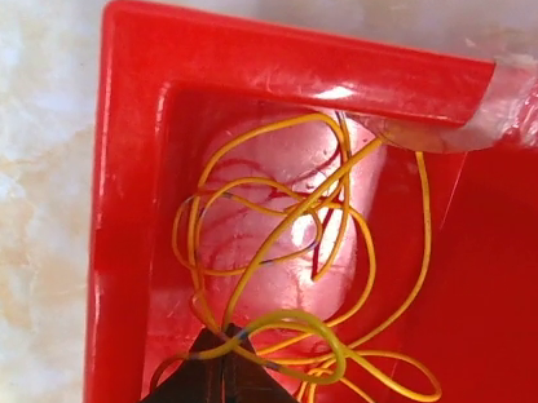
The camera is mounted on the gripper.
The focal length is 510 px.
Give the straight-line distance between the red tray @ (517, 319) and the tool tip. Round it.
About 8 centimetres.
